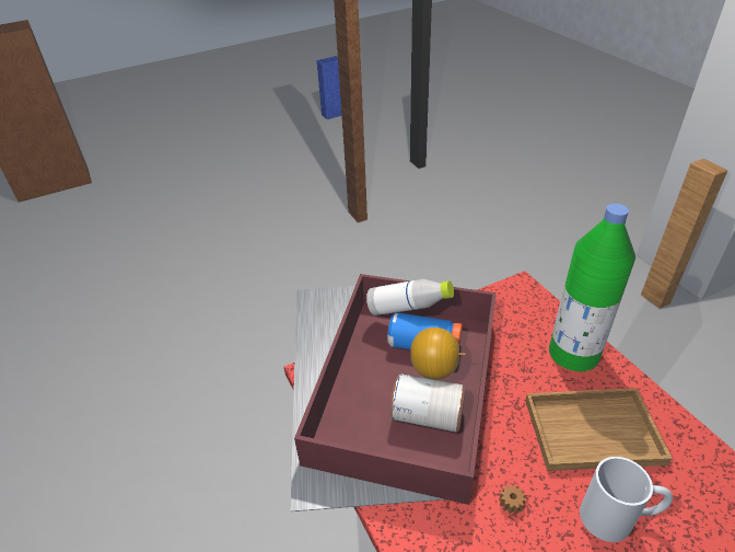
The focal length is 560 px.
farther of the spot at (375, 214) and the can seen at (428, 402): the spot at (375, 214)
farther of the spot at (141, 421) and the mug seen at (626, 487): the spot at (141, 421)
which farther the bottle seen at (593, 291) or the spot at (354, 527): the spot at (354, 527)
estimated depth of the spot at (32, 284): 8.3 ft
the spot at (468, 311) vs the spot at (315, 411) depth delta: 0.6 ft
